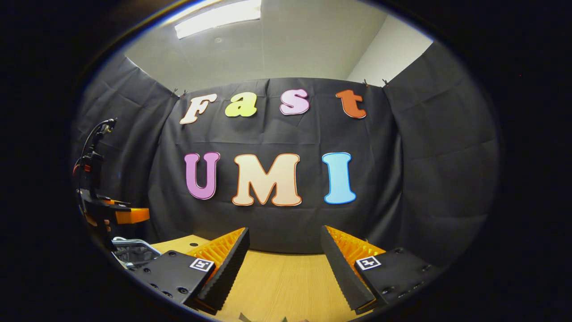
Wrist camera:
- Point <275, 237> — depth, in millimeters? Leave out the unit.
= 666
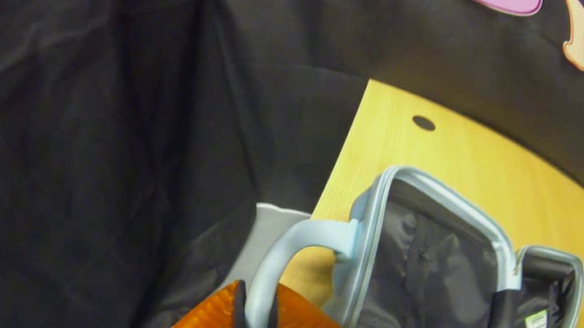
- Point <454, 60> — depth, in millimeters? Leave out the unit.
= 480
